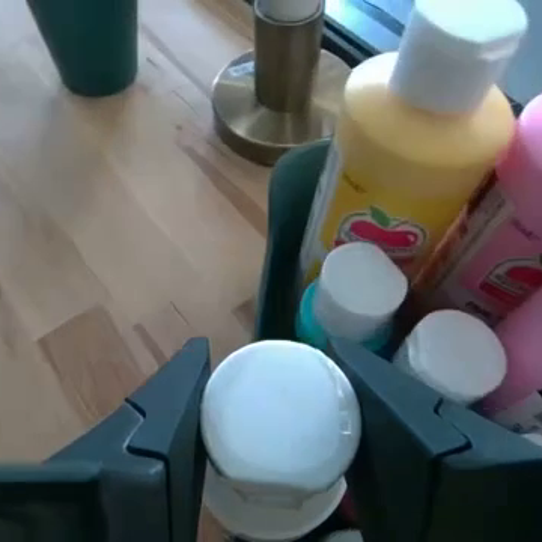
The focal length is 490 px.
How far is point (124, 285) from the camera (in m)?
0.259
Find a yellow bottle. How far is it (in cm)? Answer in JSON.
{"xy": [423, 128], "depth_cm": 13.0}
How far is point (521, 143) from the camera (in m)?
0.134
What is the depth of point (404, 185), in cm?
13.9
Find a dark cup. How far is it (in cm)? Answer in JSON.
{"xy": [89, 27], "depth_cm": 29.6}
